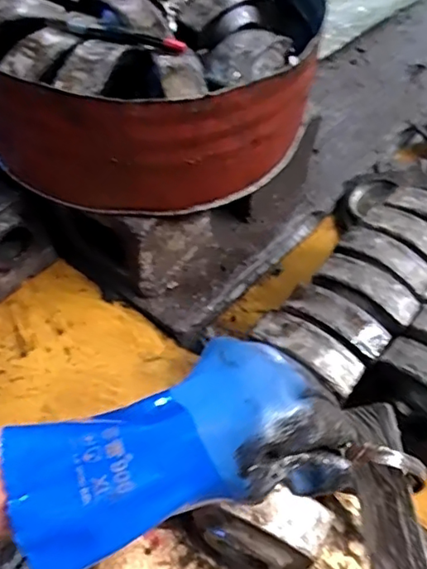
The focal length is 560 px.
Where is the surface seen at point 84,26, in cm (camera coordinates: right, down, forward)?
(-17.3, -34.7, 77.3)

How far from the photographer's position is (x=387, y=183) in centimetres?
106.9

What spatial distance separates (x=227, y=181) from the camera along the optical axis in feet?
2.708

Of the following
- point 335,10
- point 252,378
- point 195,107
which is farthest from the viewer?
point 335,10

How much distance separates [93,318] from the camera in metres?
0.962

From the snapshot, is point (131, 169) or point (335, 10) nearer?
point (131, 169)

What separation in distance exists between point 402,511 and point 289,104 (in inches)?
23.77

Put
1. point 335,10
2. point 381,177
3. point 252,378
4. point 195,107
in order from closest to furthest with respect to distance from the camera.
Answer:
point 252,378
point 195,107
point 381,177
point 335,10

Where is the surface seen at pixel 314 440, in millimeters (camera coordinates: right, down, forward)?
(59, 91, 323)

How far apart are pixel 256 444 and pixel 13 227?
0.705m

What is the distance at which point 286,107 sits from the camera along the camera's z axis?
0.806 m

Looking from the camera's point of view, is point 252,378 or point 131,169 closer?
point 252,378

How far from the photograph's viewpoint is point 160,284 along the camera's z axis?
939 mm

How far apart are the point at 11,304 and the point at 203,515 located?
527mm

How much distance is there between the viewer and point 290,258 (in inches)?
41.01

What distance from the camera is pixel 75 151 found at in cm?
76.3

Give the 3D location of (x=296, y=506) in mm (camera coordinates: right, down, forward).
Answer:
(95, 255, 632)

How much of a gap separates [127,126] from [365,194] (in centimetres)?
54.8

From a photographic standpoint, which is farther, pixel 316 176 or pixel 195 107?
pixel 316 176

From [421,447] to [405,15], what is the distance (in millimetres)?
1146

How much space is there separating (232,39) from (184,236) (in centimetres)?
31.5

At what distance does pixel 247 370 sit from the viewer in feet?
1.104

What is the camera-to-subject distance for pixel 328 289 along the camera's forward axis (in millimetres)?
823
